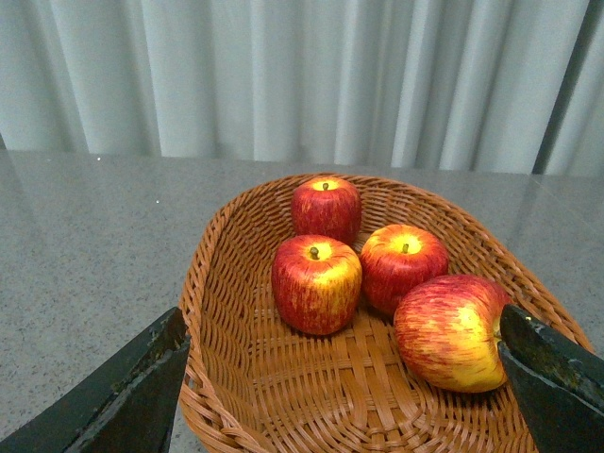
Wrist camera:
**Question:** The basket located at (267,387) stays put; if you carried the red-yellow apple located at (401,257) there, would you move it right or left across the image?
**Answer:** Left

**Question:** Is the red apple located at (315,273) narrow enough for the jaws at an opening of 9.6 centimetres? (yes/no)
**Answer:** Yes

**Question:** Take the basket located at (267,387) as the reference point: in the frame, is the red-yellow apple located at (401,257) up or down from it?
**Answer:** Up

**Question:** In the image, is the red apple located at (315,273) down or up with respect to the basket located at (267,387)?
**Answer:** Up

